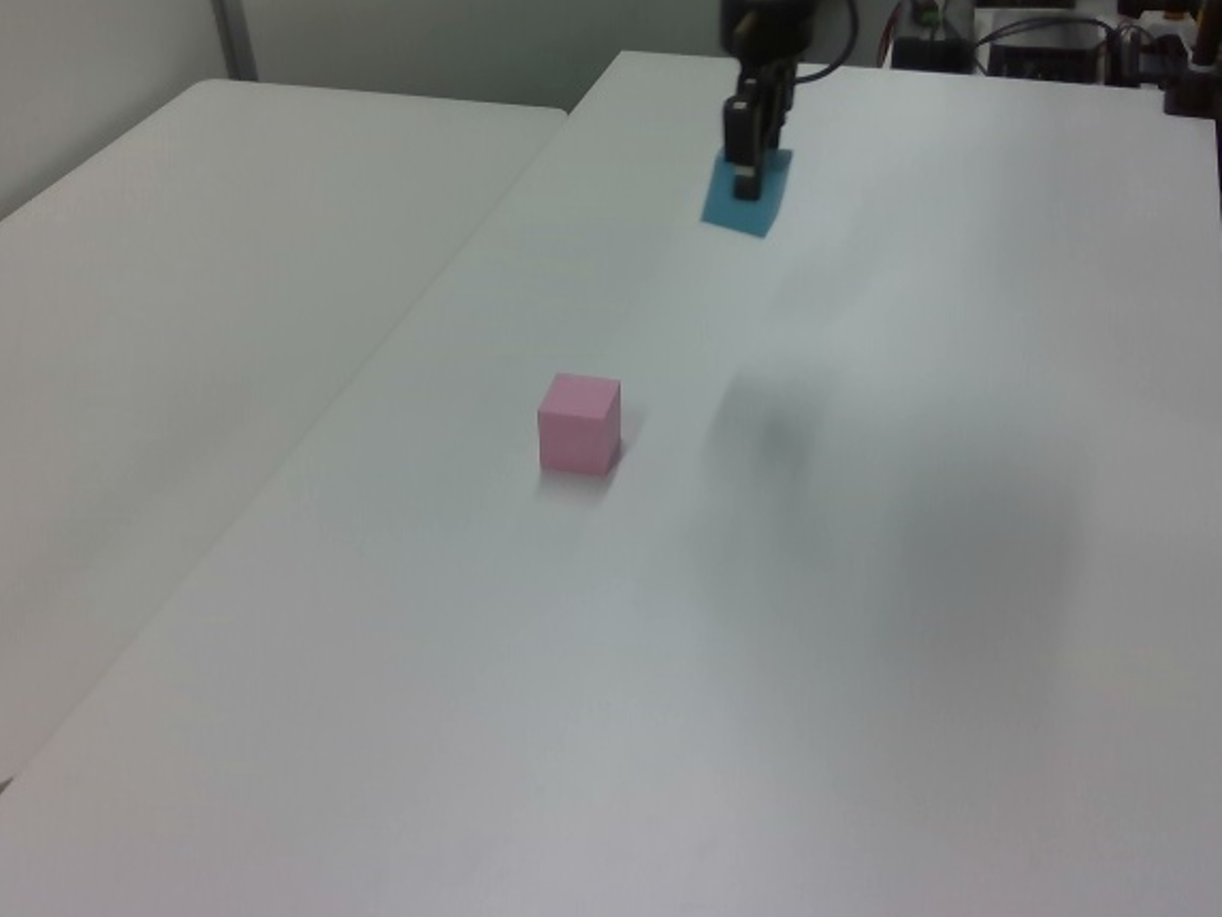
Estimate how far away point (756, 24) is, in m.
1.023
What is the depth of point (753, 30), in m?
1.026
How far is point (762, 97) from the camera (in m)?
1.056
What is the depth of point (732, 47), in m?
1.048
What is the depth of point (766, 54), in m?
1.035
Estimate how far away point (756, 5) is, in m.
1.032
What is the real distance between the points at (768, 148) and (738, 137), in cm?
10.3
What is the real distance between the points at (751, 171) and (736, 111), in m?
0.073
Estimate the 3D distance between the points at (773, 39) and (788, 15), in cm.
2.1
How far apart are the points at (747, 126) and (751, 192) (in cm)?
7.9
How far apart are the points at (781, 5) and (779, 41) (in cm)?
2.7
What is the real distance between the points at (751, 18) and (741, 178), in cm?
13.9
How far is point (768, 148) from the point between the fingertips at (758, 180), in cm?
3.2
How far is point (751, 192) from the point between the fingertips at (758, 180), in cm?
4.0
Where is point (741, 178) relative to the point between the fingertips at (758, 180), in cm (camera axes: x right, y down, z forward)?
-2.1, 0.5, -3.9
